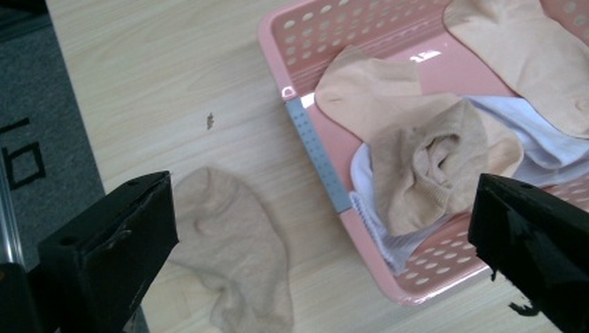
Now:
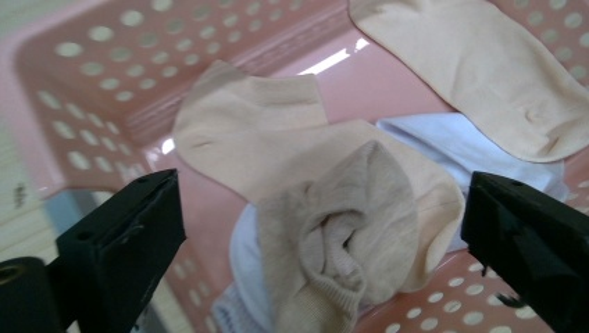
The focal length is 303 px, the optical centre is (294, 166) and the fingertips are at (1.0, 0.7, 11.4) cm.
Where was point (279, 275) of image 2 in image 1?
[386, 188]
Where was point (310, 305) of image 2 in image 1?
[413, 200]
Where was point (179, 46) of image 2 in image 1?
[335, 31]
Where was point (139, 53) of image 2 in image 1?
[315, 32]
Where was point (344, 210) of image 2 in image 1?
[448, 135]
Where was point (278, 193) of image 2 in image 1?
[391, 133]
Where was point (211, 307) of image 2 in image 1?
[348, 195]
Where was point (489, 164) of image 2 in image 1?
[544, 132]
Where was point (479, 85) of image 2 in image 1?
[540, 80]
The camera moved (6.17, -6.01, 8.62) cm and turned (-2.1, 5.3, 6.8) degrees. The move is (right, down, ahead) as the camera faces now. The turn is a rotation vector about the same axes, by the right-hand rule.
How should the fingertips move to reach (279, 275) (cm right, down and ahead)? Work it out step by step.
Match in image 1: (386, 188)
Lens distortion: small
Corrected for the turn = (386, 188) rotated by (2.1, -5.3, -6.8) degrees = (357, 167)
Shift in y = 167 - 275 = -108 px
Pixels from centre = 167 - 166 = 1 px
Depth = (focal length · move down - pixels from centre · move ahead) / shift = (303 · (-6.01) - 1 · 8.62) / (-108) = (-1821.03 - 8.62) / (-108) = -1829.65 / (-108) = 16.9 cm
Right of the camera = (x - centre x) · depth / focal length = (279 - 294) · 16.9 / 303 = -0.8 cm
Down from the camera = (y - centre y) · depth / focal length = (275 - 166) · 16.9 / 303 = 6.1 cm
Offset = (right, down, depth) - fingertips = (-0.8, 6.1, 16.9) - (1.0, 0.7, 11.4) = (-1.8, 5.4, 5.5) cm
Is that point where the fingertips would close? no
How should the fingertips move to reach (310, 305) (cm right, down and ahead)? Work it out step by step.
Match in image 1: (413, 200)
Lens distortion: small
Corrected for the turn = (413, 200) rotated by (2.1, -5.3, -6.8) degrees = (384, 176)
Shift in y = 176 - 305 = -129 px
Pixels from centre = 176 - 166 = 10 px
Depth = (focal length · move down - pixels from centre · move ahead) / shift = (303 · (-6.01) - 10 · 8.62) / (-129) = (-1821.03 - 86.2) / (-129) = -1907.23 / (-129) = 14.8 cm
Right of the camera = (x - centre x) · depth / focal length = (310 - 294) · 14.8 / 303 = 0.8 cm
Down from the camera = (y - centre y) · depth / focal length = (305 - 166) · 14.8 / 303 = 6.8 cm
Offset = (right, down, depth) - fingertips = (0.8, 6.8, 14.8) - (1.0, 0.7, 11.4) = (-0.2, 6.1, 3.4) cm
Is that point where the fingertips would close? no
